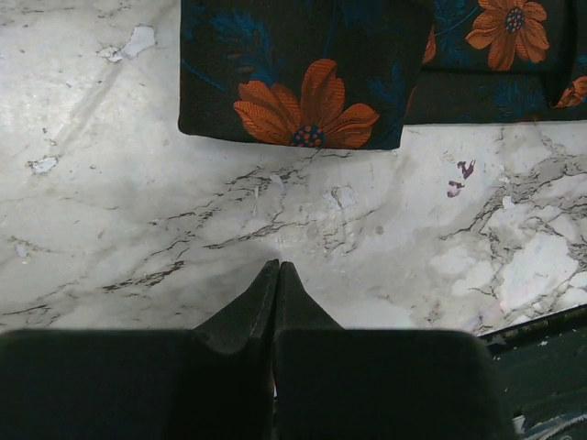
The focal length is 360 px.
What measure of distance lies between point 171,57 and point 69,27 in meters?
0.033

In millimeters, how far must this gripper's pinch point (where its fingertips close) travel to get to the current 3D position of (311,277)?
18

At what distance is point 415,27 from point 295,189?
0.072m

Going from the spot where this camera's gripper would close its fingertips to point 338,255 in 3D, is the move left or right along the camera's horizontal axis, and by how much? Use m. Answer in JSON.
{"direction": "right", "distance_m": 0.026}

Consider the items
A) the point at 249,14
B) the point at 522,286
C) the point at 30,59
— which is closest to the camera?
the point at 249,14

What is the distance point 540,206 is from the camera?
0.637 ft

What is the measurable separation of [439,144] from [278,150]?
7.8 centimetres

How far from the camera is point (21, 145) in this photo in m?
0.119

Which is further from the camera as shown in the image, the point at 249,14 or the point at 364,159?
the point at 364,159

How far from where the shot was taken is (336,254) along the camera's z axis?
0.162 meters

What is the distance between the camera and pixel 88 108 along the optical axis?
123 millimetres

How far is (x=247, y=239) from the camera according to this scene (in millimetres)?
148

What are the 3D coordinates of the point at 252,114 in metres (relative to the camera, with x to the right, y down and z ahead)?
(-0.012, -0.030, 0.098)

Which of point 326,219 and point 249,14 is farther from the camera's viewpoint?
point 326,219

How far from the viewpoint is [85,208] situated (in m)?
0.128

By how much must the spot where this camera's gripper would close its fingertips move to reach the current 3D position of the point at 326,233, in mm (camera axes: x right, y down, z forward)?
(20, -15, 9)

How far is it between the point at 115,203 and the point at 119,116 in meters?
0.031

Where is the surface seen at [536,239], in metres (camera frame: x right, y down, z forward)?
(0.133, 0.008, 0.198)

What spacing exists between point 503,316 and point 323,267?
0.116 meters

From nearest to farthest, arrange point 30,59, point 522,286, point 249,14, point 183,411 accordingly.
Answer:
point 183,411 < point 249,14 < point 30,59 < point 522,286

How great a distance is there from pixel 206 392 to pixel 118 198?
10.6cm

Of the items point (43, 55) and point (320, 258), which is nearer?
point (43, 55)

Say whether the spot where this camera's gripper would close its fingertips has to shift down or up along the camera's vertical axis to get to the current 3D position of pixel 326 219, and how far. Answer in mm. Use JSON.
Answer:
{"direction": "up", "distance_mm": 21}

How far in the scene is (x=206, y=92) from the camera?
9.7 centimetres

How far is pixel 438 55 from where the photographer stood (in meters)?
0.146

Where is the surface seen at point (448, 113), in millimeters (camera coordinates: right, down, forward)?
(68, -50, 160)

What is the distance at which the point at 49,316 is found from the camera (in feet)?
0.429
